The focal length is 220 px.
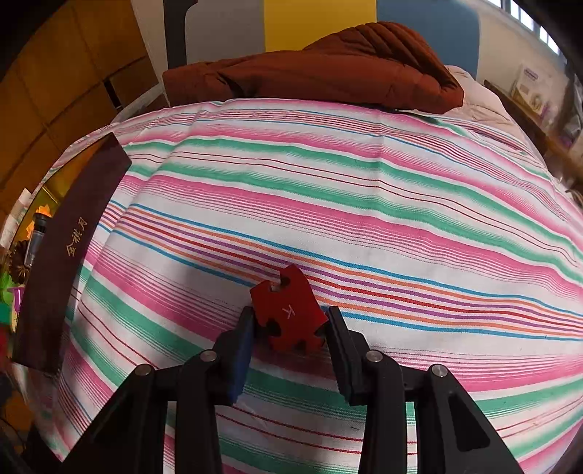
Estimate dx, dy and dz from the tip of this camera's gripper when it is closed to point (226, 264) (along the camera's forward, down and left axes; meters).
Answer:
(0.009, -0.030, 0.042)

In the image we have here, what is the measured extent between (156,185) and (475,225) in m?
0.29

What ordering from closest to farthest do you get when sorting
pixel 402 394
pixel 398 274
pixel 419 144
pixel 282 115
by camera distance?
1. pixel 402 394
2. pixel 398 274
3. pixel 419 144
4. pixel 282 115

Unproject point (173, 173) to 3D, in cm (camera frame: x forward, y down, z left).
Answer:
(18.8, -8.0, 11.4)

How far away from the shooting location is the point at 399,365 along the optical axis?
7.0 centimetres

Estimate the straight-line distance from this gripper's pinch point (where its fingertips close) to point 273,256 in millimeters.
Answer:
38

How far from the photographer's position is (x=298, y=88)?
230 millimetres

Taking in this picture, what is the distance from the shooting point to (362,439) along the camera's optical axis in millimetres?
83

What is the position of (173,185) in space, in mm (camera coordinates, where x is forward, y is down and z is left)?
(179, -64, 107)

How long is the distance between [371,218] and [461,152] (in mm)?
170

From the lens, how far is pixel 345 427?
3.46 inches

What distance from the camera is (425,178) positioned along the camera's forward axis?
6.44 inches

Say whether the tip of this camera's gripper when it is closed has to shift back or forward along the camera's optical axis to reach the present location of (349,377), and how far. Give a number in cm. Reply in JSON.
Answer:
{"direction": "back", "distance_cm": 5.9}

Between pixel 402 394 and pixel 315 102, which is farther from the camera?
pixel 315 102

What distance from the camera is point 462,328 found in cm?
10.5

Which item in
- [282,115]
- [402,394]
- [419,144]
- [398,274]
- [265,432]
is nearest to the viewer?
[402,394]

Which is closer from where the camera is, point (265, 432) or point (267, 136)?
point (265, 432)

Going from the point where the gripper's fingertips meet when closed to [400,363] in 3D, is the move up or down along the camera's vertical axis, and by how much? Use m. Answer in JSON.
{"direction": "down", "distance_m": 0.023}

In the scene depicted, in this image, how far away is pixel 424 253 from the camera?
133 mm

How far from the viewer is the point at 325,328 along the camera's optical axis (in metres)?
0.11

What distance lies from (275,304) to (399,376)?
0.224 feet

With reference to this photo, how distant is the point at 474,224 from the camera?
13.9 centimetres

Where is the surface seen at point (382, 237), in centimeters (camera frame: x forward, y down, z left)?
(14.1, -1.2, -6.2)

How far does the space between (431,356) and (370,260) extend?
71 mm

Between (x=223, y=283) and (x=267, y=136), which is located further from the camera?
(x=267, y=136)

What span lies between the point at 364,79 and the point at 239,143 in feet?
0.54

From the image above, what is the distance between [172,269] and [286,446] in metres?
0.13
